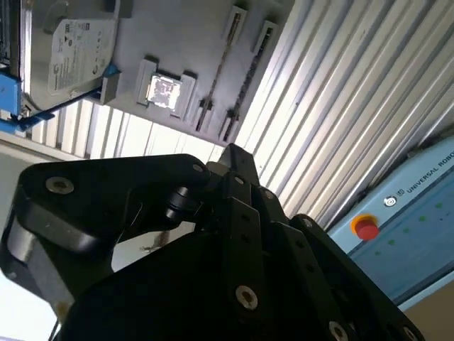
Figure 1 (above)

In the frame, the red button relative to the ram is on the right.
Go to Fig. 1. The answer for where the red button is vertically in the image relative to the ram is down.
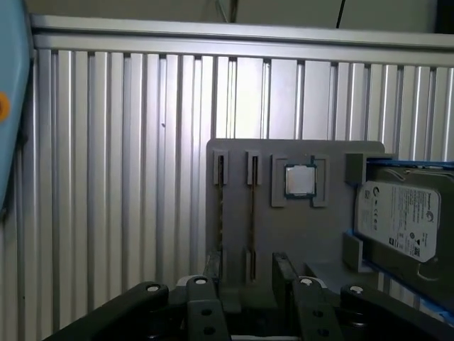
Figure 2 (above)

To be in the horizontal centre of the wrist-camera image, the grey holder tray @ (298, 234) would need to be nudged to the left.
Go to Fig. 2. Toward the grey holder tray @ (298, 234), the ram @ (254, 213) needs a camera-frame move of 5.2 centimeters right, 2.6 centimeters down and 0.8 centimeters forward.
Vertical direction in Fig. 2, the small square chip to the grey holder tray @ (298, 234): down.
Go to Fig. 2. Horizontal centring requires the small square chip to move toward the left.
